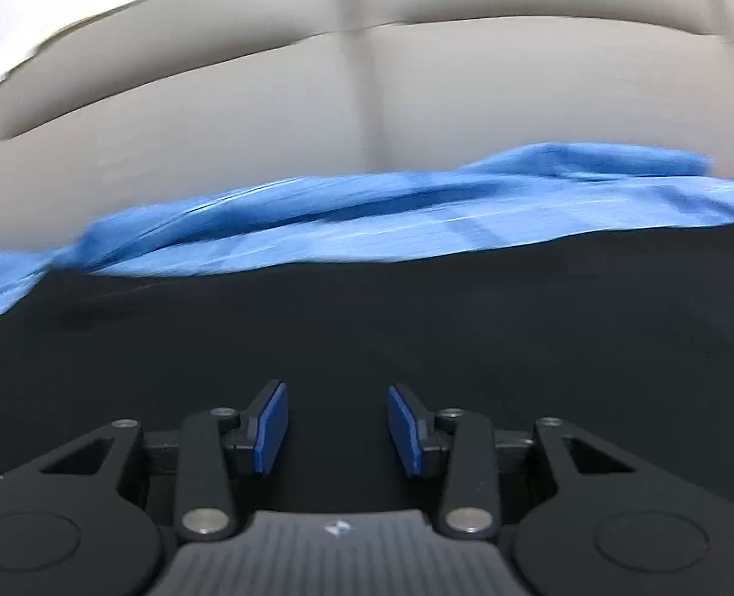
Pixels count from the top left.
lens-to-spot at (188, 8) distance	50.1 cm
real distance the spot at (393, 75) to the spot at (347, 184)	17.7 cm
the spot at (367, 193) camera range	47.5 cm
